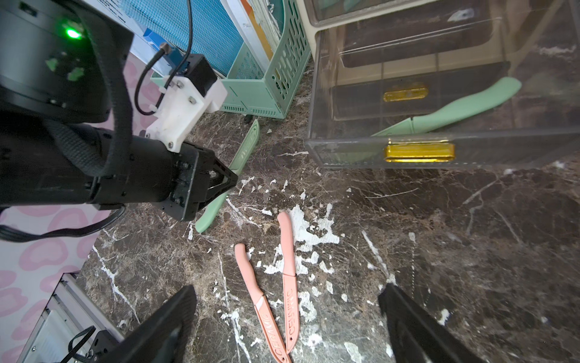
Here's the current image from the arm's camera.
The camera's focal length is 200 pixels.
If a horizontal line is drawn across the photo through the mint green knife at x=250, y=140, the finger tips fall below it.
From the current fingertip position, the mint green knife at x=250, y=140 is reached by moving 6 centimeters left, 1 centimeter up and 23 centimeters forward.
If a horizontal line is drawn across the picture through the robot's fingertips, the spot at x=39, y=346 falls below it.
